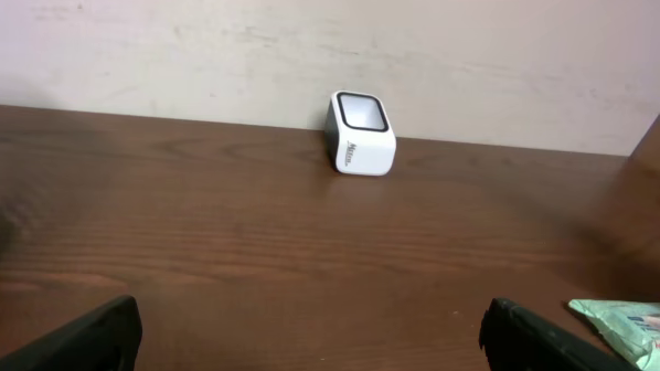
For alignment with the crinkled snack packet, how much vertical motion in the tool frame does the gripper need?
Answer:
7.1 inches down
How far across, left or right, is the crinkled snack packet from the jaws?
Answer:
11.6 inches to the right
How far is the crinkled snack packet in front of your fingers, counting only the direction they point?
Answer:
6.8 inches
